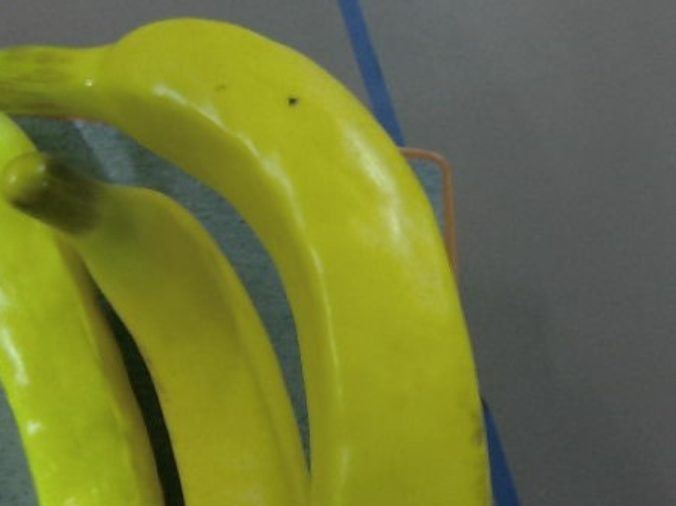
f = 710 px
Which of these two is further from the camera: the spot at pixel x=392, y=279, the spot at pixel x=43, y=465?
spot at pixel x=43, y=465
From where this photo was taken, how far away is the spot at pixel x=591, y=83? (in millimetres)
358
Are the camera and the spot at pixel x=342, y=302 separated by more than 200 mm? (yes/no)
No.
